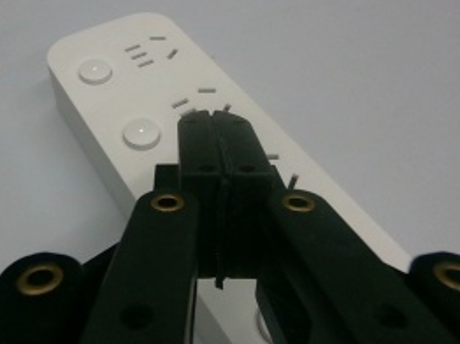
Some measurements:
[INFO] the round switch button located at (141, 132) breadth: 1.4 centimetres.
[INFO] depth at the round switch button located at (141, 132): 15.0 centimetres.
